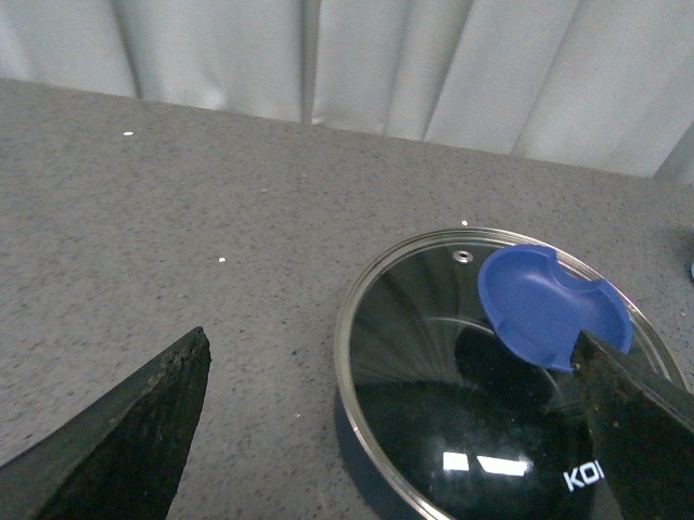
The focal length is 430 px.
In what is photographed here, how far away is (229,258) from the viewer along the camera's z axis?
338 millimetres

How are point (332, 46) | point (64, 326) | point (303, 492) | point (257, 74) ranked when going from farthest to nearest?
point (257, 74) → point (332, 46) → point (64, 326) → point (303, 492)

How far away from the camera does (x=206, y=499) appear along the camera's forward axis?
22.5 centimetres

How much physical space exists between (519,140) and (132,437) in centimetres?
49.0

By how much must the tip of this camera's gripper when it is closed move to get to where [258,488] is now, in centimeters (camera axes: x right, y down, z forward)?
(-5.8, 10.1, 13.1)

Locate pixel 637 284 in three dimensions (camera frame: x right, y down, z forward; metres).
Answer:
(0.253, 0.015, 0.374)

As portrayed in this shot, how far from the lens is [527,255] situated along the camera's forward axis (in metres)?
0.183

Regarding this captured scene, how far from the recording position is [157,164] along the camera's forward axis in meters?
0.404

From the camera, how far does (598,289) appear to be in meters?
0.175

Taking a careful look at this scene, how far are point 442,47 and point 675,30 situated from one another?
0.195 m

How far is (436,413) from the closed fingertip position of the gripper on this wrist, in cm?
17.7

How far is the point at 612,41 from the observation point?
15.14 inches

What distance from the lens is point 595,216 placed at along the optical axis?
429mm

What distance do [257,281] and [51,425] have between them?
0.499 ft

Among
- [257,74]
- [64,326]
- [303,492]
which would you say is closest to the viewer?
[303,492]

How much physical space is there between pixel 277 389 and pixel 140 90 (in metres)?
0.393

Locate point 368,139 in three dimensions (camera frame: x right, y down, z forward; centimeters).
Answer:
(2.4, -13.9, 46.9)

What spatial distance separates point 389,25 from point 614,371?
383 mm

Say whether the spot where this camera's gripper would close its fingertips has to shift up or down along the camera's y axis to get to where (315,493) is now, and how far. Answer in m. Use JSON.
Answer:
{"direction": "down", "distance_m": 0.104}

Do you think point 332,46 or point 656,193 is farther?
point 656,193

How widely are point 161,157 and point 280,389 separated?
0.266 m

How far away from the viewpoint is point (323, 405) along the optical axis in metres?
0.267

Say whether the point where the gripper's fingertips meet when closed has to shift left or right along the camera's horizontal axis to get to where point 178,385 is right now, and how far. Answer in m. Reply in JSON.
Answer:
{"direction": "left", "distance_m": 0.043}

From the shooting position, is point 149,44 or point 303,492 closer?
point 303,492

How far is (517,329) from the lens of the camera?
6.48 inches

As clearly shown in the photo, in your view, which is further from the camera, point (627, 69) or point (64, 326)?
point (627, 69)

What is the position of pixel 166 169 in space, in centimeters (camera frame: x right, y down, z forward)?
(-16.7, -9.1, 40.1)
